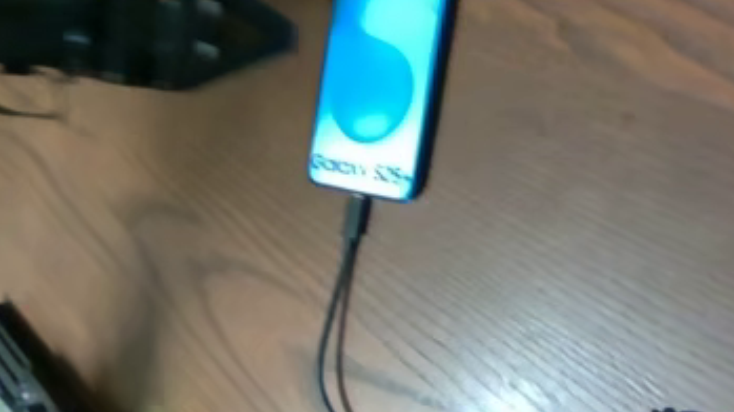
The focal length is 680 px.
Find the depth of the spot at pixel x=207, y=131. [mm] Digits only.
463
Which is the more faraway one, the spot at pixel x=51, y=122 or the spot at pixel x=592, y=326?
spot at pixel x=51, y=122
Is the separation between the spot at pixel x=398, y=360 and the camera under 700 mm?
Yep
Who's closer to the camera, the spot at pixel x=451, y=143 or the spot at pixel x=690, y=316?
spot at pixel x=690, y=316
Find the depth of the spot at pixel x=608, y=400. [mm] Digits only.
308
